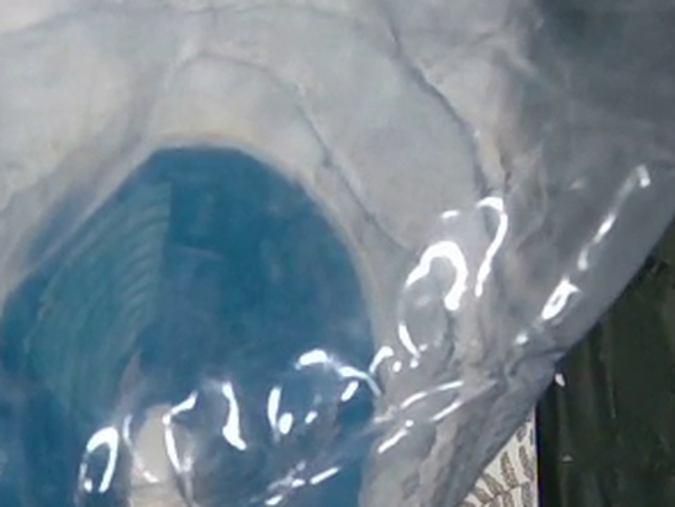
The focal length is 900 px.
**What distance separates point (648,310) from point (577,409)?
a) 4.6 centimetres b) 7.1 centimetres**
a) 4.6 centimetres

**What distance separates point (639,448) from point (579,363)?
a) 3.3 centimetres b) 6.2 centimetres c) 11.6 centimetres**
a) 3.3 centimetres

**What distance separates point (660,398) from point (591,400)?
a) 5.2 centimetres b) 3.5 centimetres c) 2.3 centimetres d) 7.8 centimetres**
c) 2.3 centimetres

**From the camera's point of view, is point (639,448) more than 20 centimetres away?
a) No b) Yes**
b) Yes

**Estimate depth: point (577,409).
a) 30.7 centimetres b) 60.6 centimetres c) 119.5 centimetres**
a) 30.7 centimetres

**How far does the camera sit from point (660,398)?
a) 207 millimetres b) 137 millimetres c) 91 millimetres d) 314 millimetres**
d) 314 millimetres

